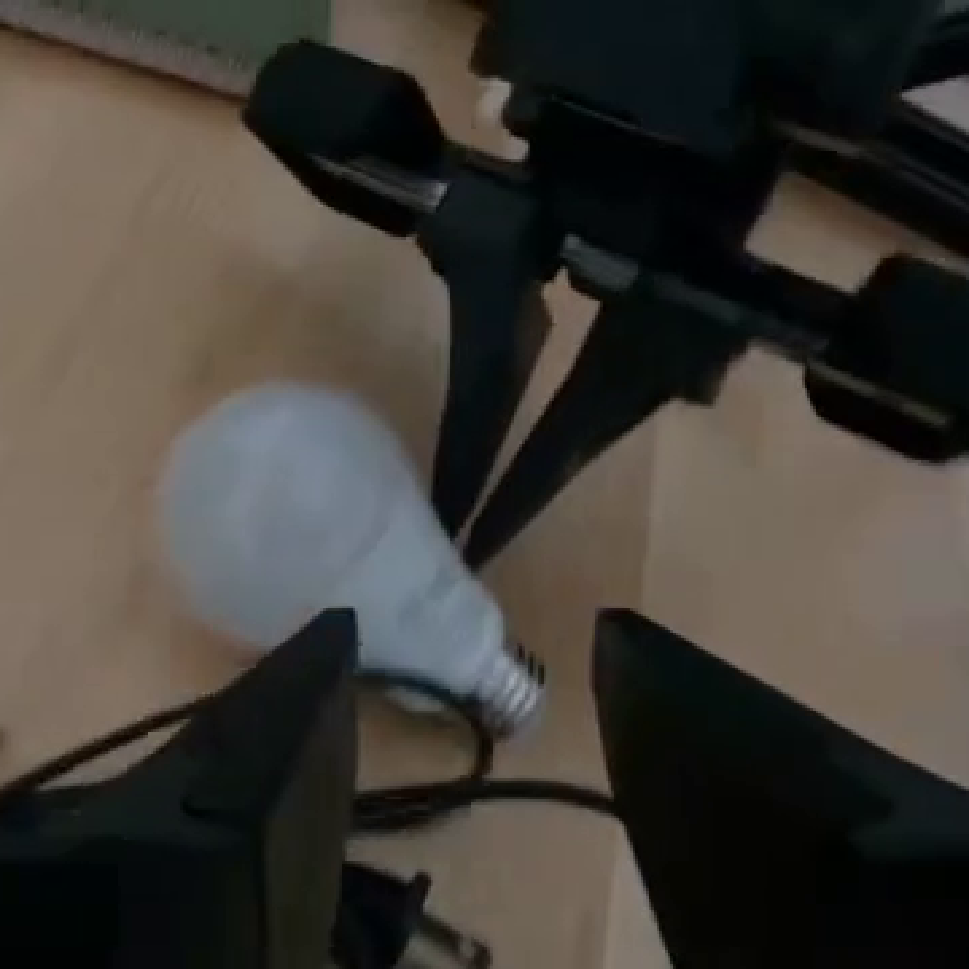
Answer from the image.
> Tell me the sideways distance I'd have to cover to line up with the lightbulb. [m]
0.032 left
> Forward distance along the gripper's pointing direction, fingertips to the lightbulb (m)? Leave out the unit.
0.087
